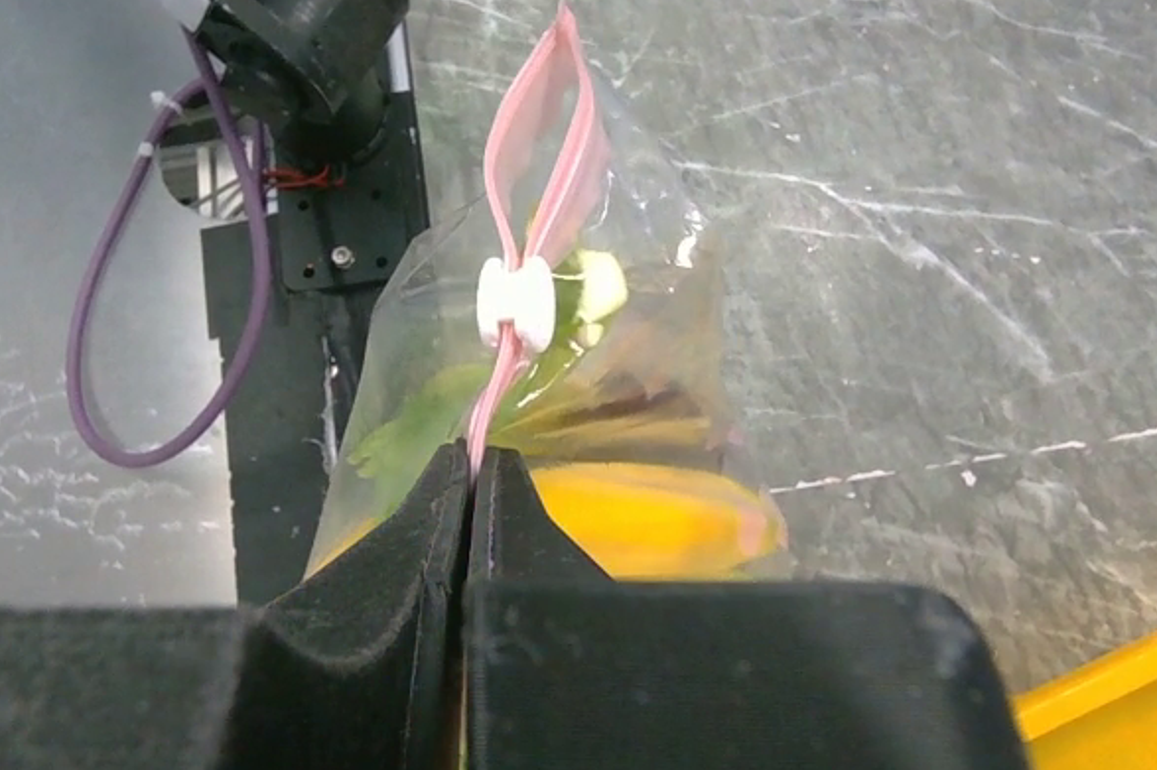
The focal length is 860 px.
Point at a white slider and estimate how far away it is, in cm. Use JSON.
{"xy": [515, 292], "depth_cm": 13.8}
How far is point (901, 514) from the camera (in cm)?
42.8
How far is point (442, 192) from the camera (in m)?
0.483
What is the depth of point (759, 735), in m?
0.030
